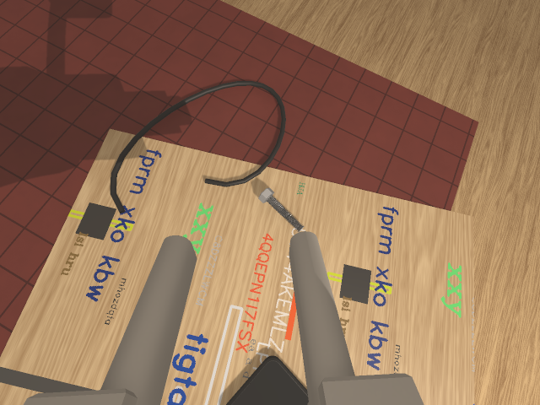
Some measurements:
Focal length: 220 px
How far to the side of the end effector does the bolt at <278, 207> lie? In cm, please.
That's 2.8 centimetres right.
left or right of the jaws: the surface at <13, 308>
Left!
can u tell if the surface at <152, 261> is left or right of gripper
Going by the photo, left.
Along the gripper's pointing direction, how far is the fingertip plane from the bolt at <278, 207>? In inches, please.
Around 4.4 inches forward.
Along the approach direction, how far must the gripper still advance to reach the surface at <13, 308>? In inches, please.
Approx. 1.6 inches.
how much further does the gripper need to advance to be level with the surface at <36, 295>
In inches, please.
1.9 inches.
